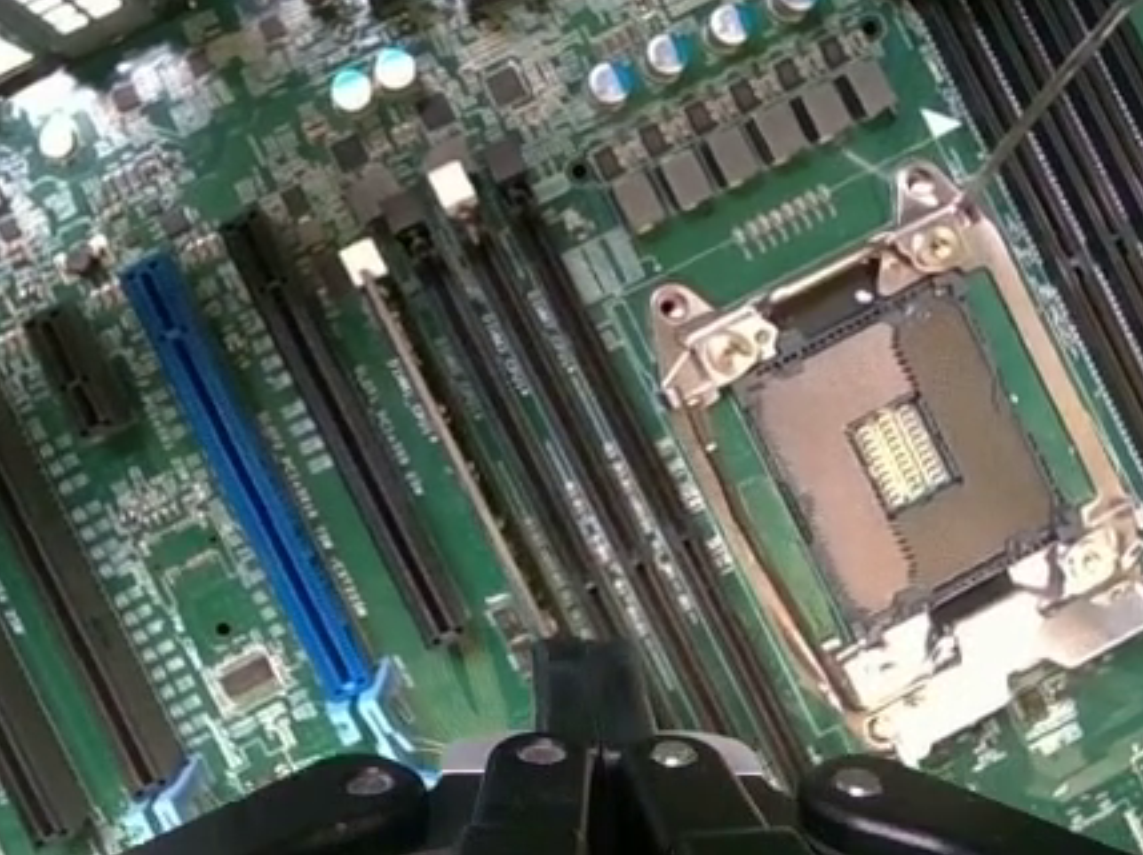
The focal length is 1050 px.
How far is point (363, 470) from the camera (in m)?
0.196
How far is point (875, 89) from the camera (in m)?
0.204
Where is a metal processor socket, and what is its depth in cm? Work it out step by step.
Location: (907, 480)
Endpoints: (808, 275), (1011, 683)
Size in pixels = √((1011 − 808)² + (683 − 275)²) = 456 px
Physical size ≈ 8.7 cm
Distance from the camera = focal length × physical size / size in pixels = 1050 × 8.7 / 456 = 20.0 cm
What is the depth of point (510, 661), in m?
0.205
